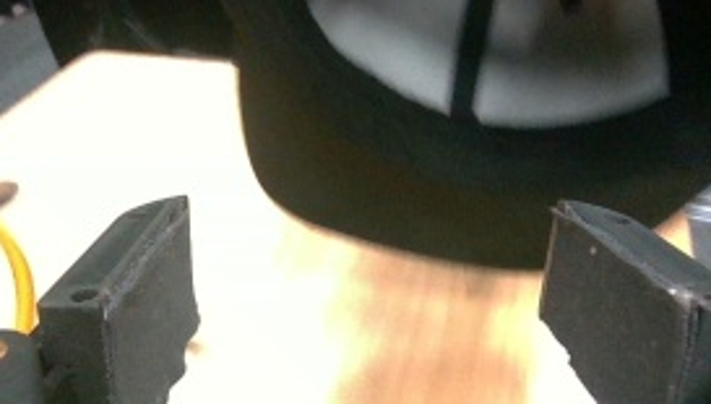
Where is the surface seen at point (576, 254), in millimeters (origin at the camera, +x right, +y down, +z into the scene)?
(37, 9, 97)

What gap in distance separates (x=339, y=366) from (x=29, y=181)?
12.72 inches

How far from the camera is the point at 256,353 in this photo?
32.2cm

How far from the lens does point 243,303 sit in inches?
13.78

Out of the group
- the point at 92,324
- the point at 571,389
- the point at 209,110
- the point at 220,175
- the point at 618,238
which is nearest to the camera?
the point at 92,324

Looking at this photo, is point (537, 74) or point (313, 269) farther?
point (313, 269)

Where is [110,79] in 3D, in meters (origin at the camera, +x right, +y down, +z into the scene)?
(-0.261, -0.130, 0.588)

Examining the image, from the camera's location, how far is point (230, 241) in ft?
1.294

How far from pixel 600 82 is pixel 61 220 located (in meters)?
0.377

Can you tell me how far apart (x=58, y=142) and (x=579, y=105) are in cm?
44.7

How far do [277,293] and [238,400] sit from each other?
3.02 inches

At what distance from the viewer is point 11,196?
1.460 ft

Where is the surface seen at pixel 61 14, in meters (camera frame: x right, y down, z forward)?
(-0.780, -0.497, 1.457)

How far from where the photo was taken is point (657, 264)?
0.082 metres

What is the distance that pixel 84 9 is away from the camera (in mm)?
1492

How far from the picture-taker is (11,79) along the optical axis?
1.971 meters

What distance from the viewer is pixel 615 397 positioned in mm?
86

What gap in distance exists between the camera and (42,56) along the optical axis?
2.105m

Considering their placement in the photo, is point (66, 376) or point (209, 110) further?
point (209, 110)

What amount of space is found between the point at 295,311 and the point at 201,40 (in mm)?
1566

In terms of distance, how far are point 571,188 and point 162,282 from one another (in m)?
0.181

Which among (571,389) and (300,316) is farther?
(300,316)

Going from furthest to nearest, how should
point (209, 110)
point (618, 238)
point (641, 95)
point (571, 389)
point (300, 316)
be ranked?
1. point (209, 110)
2. point (300, 316)
3. point (571, 389)
4. point (641, 95)
5. point (618, 238)
